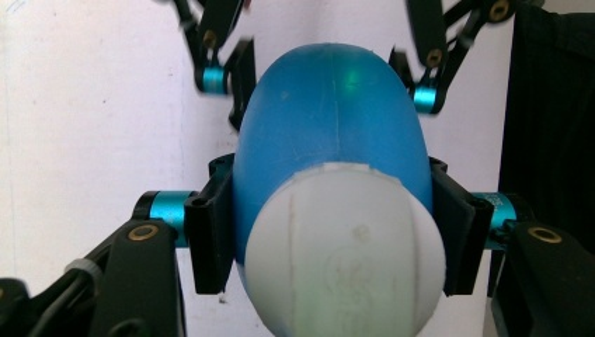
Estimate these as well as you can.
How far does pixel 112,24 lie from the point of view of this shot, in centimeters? 28.9 cm
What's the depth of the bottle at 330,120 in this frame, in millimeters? 79 mm
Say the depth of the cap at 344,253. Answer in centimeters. 5.6 cm
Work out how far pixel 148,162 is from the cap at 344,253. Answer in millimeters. 288 mm
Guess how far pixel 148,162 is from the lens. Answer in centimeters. 29.7 cm
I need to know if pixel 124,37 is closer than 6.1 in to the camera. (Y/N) N
